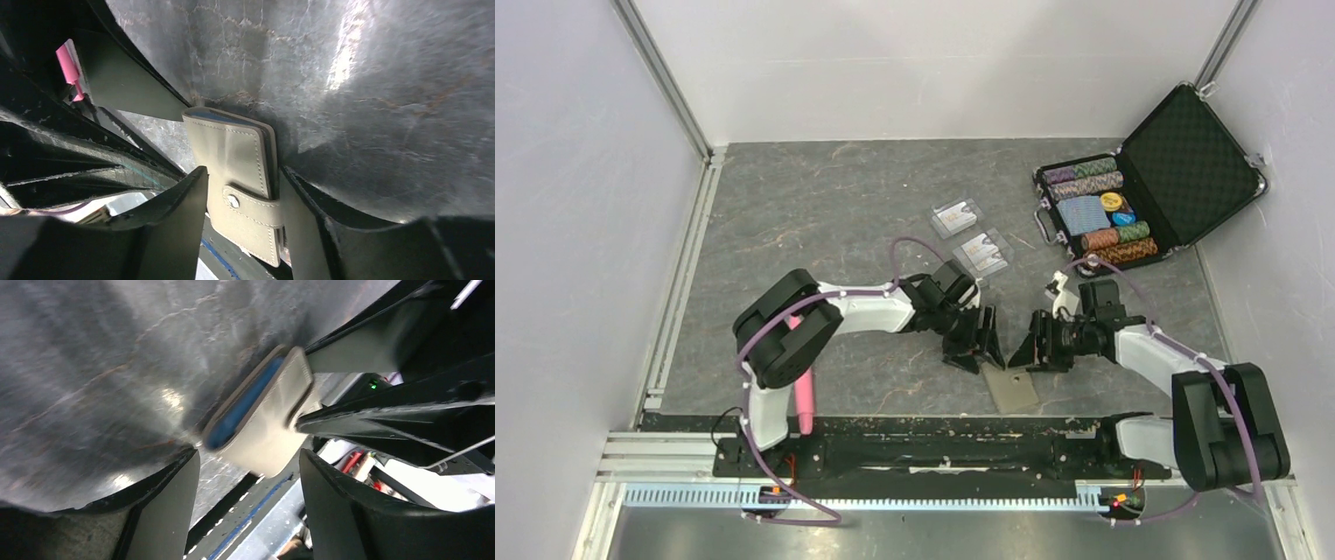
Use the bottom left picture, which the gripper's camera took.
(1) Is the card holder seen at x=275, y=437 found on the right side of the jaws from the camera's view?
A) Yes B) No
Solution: A) Yes
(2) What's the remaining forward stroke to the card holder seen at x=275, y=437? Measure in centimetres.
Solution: 2.1 centimetres
